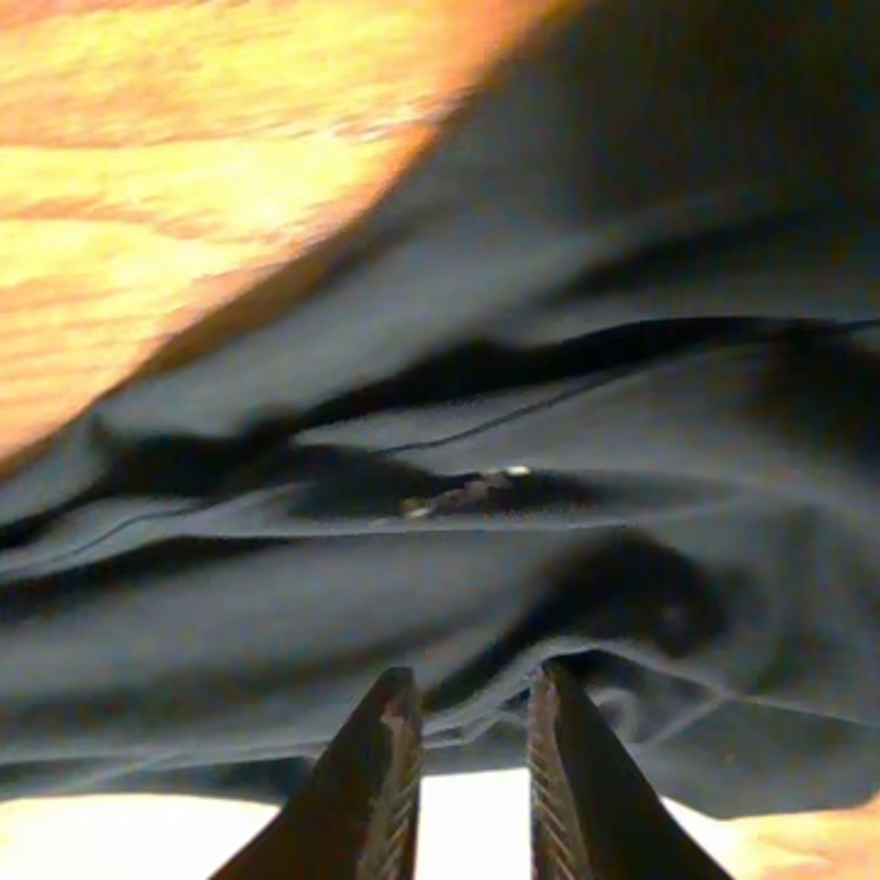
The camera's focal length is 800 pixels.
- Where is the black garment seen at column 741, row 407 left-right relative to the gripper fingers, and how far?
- The left/right displacement of the black garment seen at column 741, row 407 relative to the tool tip is 5.2 centimetres to the right.
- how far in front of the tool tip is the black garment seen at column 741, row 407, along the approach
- The fingertips would draw even with the black garment seen at column 741, row 407 after a forward move of 7.3 centimetres.
